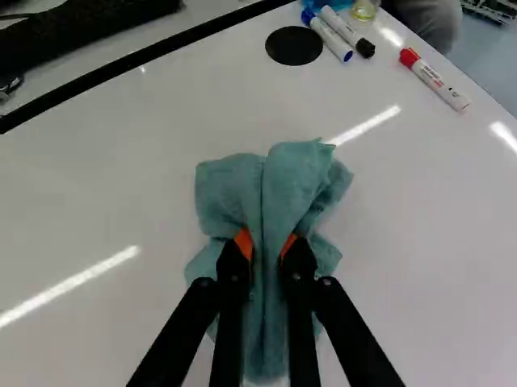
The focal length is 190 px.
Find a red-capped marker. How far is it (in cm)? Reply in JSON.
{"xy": [436, 78], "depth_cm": 26.2}
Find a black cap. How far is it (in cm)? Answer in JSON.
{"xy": [366, 48], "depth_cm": 28.1}
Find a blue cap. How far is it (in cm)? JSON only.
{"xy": [307, 16], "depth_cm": 30.9}
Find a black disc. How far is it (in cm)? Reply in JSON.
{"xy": [295, 45], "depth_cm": 30.1}
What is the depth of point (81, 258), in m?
0.207
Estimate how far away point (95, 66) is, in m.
0.295
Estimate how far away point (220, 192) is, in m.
0.152
